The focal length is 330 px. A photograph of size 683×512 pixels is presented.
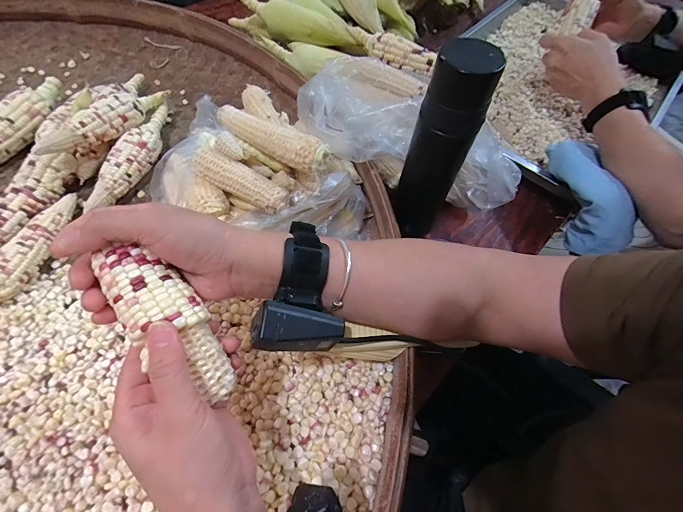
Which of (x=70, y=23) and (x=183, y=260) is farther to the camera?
(x=70, y=23)

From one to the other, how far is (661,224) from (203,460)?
2.006 ft

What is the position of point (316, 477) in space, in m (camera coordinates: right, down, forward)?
(-0.024, 0.208, 0.312)

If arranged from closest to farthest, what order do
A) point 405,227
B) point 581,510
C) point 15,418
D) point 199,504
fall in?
point 199,504
point 581,510
point 15,418
point 405,227

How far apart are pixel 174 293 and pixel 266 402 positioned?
0.545 feet

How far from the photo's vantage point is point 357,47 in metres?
0.601

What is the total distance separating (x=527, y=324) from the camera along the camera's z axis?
28.2 centimetres

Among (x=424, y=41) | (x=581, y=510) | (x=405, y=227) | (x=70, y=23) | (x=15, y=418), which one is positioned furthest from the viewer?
(x=424, y=41)

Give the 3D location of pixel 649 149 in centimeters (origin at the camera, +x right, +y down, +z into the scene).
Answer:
(42.8, -14.8, 46.2)

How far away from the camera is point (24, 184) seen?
0.429 meters

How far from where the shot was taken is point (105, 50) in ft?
2.079

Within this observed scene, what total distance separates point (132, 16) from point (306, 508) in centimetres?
82.0

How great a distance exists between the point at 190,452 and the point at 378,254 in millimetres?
190

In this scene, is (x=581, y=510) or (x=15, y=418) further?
(x=15, y=418)

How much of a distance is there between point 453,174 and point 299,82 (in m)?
0.291

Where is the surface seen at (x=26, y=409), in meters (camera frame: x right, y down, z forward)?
(-0.311, 0.151, 0.328)

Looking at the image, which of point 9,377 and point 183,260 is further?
point 9,377

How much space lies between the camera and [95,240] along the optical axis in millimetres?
214

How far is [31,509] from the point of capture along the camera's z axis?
296 millimetres

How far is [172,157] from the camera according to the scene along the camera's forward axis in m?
0.454

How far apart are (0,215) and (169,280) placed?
0.364 meters

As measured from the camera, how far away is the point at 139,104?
19.51 inches

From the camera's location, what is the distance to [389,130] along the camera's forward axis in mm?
424
